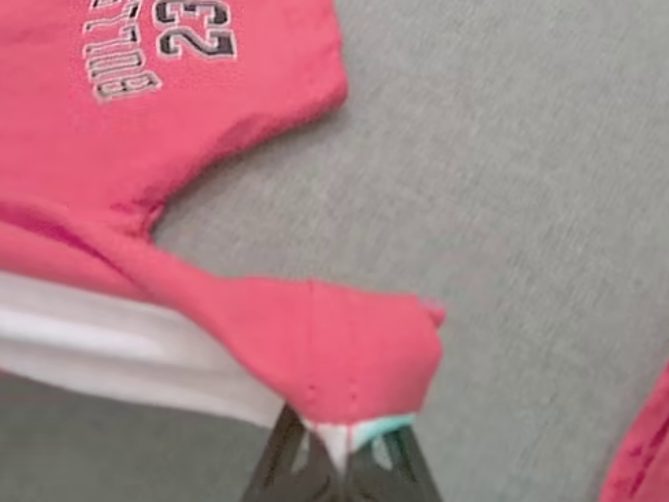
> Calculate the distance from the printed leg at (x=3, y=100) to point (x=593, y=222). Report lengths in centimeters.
23.7 centimeters or so.
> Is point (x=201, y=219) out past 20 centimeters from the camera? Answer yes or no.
Yes
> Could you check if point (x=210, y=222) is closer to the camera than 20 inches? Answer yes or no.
Yes
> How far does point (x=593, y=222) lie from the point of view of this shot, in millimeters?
I'd estimate 263 millimeters.
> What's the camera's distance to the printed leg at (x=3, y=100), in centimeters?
Maybe 27.5 centimeters.
